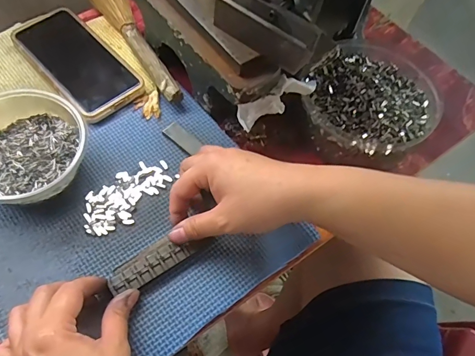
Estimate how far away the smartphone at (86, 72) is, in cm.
40.9
